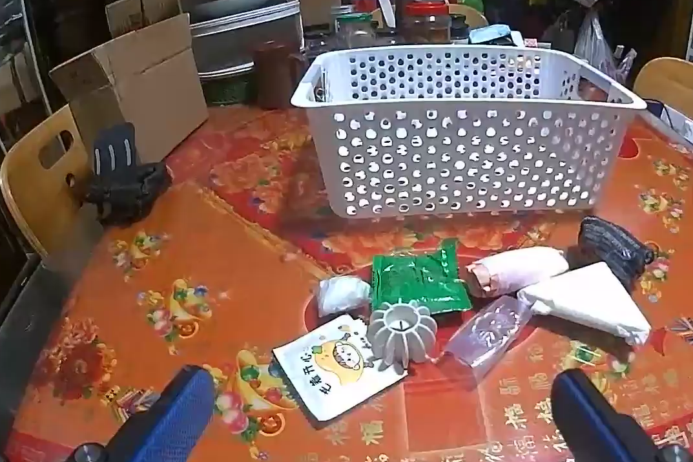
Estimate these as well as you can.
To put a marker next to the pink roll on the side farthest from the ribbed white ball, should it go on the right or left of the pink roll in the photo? right
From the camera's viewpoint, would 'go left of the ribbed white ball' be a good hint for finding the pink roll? no
